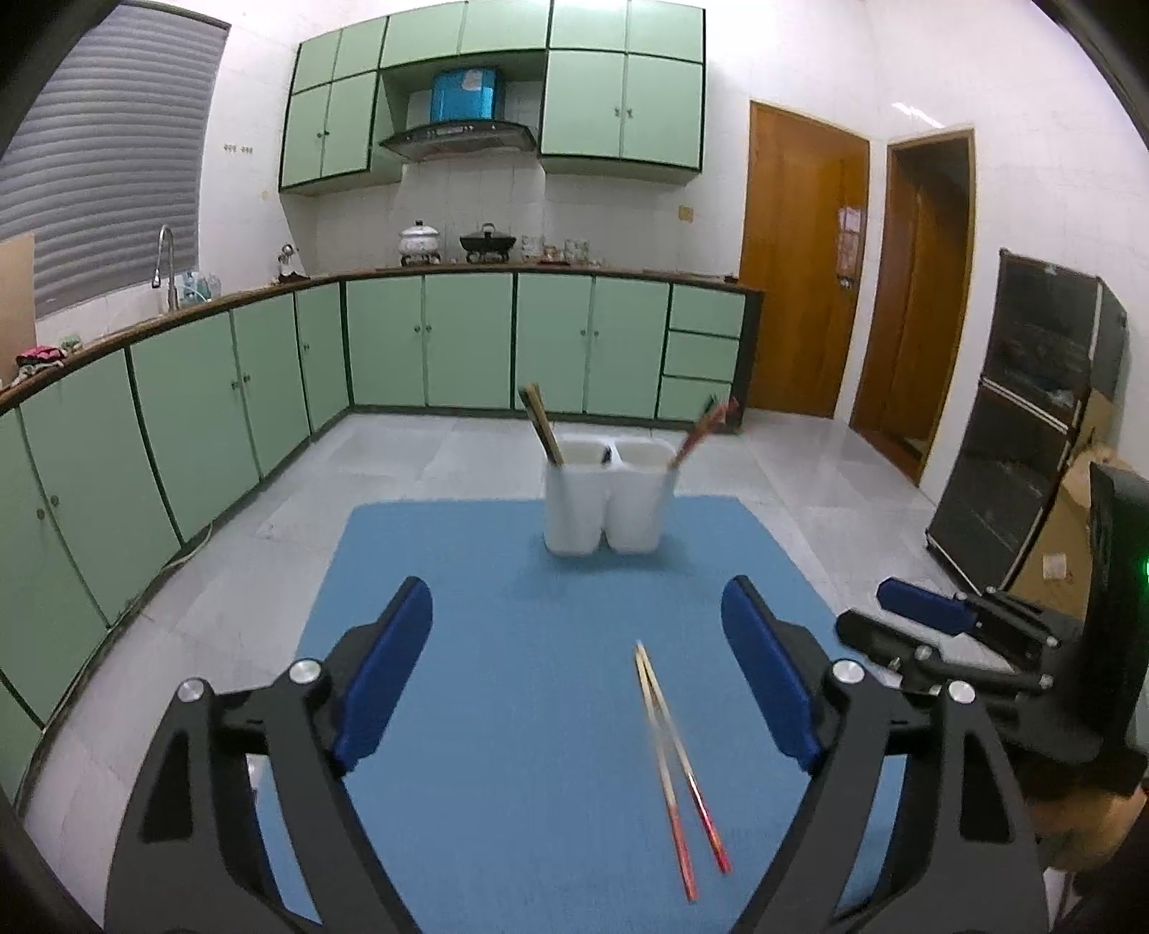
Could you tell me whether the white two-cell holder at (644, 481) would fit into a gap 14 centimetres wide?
yep

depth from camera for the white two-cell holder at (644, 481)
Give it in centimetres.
The white two-cell holder at (644, 481) appears at a camera distance of 47.8 centimetres.

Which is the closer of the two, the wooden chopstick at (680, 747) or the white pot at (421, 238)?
Of the two, the wooden chopstick at (680, 747) and the white pot at (421, 238), the one nearest the camera is the wooden chopstick.

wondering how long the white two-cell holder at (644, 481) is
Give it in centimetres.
The actual length of the white two-cell holder at (644, 481) is close to 14.0 centimetres.

